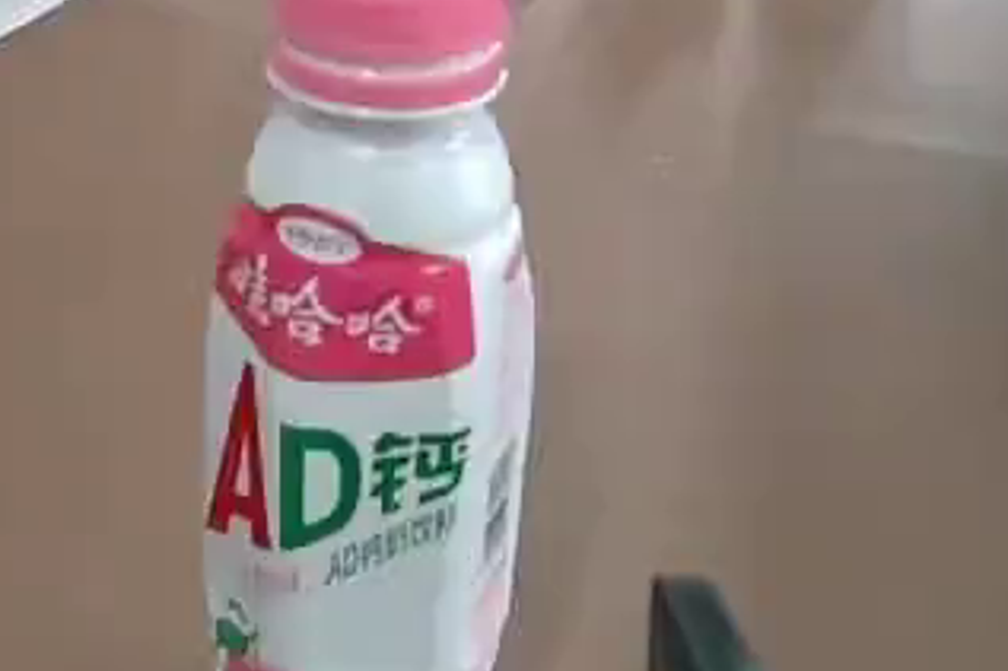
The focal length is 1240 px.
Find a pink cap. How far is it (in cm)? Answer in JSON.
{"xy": [392, 11], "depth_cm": 19.1}
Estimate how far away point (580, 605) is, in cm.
34.6
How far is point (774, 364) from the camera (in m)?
0.456
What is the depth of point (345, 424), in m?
0.215
